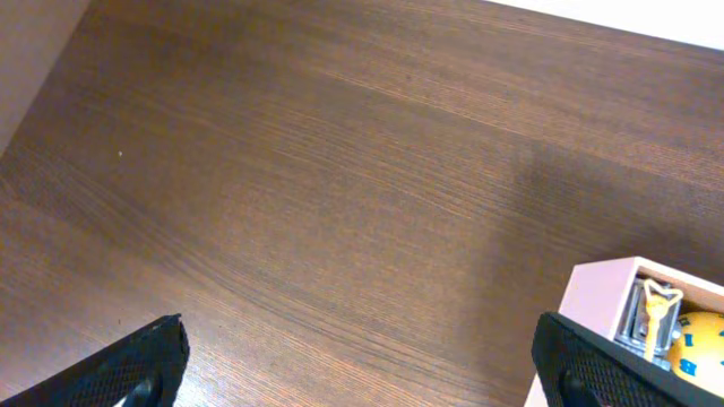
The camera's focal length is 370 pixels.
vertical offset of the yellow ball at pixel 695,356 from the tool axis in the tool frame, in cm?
The gripper should go 15 cm down.

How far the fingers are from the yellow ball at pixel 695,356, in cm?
Looks like 31 cm.

